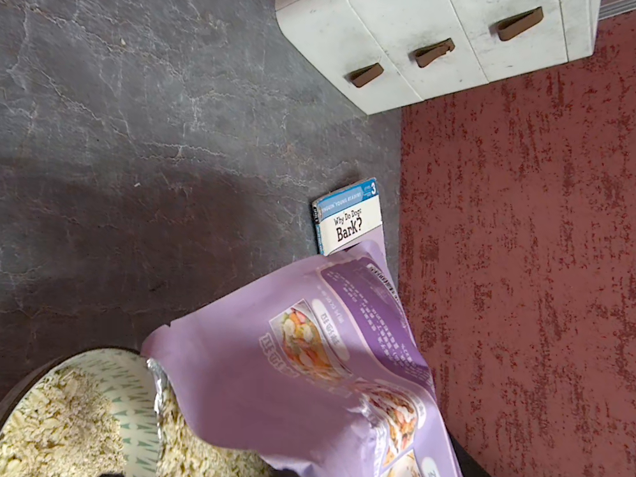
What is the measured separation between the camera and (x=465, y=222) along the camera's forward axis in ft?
2.686

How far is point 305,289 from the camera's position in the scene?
22.7cm

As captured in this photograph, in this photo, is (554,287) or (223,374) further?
(554,287)

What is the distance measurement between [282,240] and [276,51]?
191mm

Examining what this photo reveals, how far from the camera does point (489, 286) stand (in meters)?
0.781

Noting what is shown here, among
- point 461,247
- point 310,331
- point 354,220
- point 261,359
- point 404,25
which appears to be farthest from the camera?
point 461,247

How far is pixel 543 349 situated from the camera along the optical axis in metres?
0.733

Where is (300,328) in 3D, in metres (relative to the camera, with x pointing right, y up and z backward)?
(-0.010, -0.041, -0.212)

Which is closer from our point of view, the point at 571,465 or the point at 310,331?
the point at 310,331

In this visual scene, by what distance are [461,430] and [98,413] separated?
0.659 metres

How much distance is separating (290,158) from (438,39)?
199 millimetres

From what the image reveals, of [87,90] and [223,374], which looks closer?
[223,374]

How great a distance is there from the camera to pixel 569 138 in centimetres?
78.4

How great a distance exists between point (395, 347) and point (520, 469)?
1.882 ft

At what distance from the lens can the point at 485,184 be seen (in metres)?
0.821

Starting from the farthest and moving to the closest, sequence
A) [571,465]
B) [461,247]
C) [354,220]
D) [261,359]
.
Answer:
[461,247], [571,465], [354,220], [261,359]

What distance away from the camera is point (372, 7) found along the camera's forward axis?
0.465 m

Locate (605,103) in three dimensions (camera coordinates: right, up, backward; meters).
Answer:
(0.397, 0.183, -0.776)

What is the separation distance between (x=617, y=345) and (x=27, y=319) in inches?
28.97

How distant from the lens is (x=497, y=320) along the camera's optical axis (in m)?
0.766

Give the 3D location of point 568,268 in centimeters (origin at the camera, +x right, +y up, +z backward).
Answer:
(34.0, -4.2, -74.5)

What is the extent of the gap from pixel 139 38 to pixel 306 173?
0.845 feet

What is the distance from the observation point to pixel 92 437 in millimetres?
200
